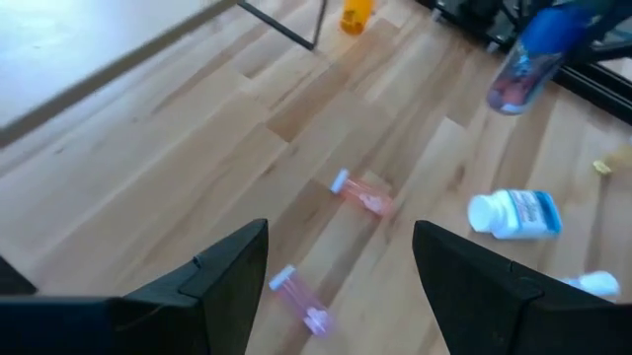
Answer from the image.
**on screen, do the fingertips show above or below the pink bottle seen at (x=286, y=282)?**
above

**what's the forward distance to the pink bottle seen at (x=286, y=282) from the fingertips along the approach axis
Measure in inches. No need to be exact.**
6

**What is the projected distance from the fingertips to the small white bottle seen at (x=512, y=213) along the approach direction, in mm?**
204

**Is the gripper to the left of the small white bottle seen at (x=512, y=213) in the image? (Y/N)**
Y

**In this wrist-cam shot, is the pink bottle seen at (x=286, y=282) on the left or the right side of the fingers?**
left

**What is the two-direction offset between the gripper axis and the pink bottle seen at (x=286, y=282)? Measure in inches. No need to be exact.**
left by 2, down by 5

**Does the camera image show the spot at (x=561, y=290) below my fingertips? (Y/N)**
Y

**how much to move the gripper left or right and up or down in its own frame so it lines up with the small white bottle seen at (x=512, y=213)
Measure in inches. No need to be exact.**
right by 8, down by 4

